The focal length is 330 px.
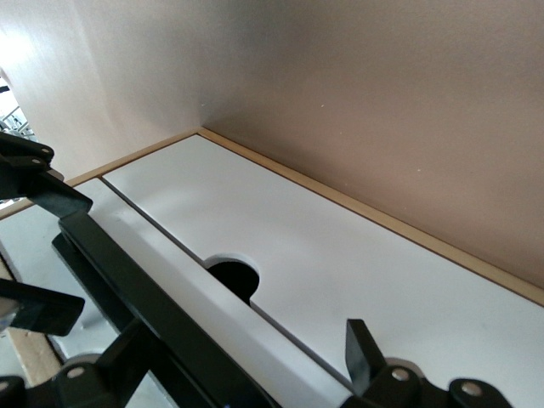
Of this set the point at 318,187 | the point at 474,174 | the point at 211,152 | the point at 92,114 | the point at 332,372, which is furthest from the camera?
the point at 92,114

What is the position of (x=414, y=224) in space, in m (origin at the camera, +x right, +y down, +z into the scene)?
(0.088, 0.012, 0.207)

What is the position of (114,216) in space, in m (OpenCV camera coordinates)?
(-0.106, 0.007, 0.218)

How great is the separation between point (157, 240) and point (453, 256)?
0.574ft

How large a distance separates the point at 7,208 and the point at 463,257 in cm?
30.3

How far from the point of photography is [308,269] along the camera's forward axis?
18.7 centimetres

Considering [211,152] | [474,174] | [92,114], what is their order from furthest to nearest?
[92,114] > [211,152] > [474,174]

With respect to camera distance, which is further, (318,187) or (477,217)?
(318,187)

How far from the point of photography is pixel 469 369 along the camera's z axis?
142mm

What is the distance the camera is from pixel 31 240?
0.692 feet

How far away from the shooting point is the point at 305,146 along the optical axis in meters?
0.24

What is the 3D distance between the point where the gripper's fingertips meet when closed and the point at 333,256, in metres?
0.06

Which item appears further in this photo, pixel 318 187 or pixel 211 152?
pixel 211 152

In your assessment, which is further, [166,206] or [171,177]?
[171,177]

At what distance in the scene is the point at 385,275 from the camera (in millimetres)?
181

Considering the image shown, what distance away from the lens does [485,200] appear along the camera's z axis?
16.7 cm

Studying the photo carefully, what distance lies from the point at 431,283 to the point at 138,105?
382 millimetres

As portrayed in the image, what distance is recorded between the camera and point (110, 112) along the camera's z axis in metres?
0.48

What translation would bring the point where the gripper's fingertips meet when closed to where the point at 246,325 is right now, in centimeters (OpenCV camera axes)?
(-0.2, -0.2, -0.7)

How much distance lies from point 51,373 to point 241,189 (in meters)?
0.15

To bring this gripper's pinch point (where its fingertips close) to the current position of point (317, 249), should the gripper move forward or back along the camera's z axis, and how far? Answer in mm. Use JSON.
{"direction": "forward", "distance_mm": 34}

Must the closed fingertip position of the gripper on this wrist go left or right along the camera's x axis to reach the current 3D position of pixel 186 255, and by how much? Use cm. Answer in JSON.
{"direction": "left", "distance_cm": 4.0}

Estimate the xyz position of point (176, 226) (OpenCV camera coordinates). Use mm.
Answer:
(-64, 14, 214)

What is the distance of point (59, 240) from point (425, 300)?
0.679 ft

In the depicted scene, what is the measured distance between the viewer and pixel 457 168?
170 mm

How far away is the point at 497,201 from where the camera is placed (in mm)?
163

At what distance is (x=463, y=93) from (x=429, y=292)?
100 millimetres
